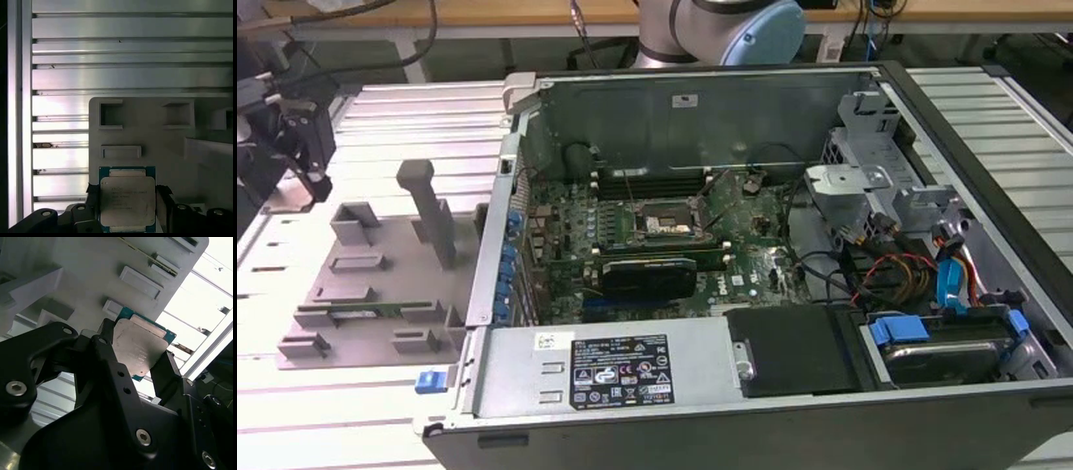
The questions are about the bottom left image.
**Question:** Estimate the distance from the camera to the surface at (x=202, y=456). Answer in centimeters. Digits only.
**Answer:** 6.7

**Question:** From this vantage point, how far off is the grey plastic fixture at (x=90, y=265), in centimeters? Digits only.
**Answer:** 24.2

**Question:** I want to know how far the surface at (x=29, y=307) is from the camera. Answer in centimeters. Digits only.
**Answer:** 27.9

**Question:** Compute the depth difference, the cpu at (x=140, y=343) minus the surface at (x=95, y=417). Answer in centimeters. Digits only.
**Answer:** 7.3

**Question:** Tell me if the surface at (x=112, y=355) is beyond 18cm from the camera. (yes/no)
**Answer:** No

**Question:** Tell me the distance from the viewpoint to the surface at (x=43, y=389). Answer in centimeters. Digits only.
**Answer:** 37.0

**Question:** What's the 3D distance the cpu at (x=140, y=343) to the grey plastic fixture at (x=90, y=265), in centimeters? Digits only.
**Answer:** 15.0

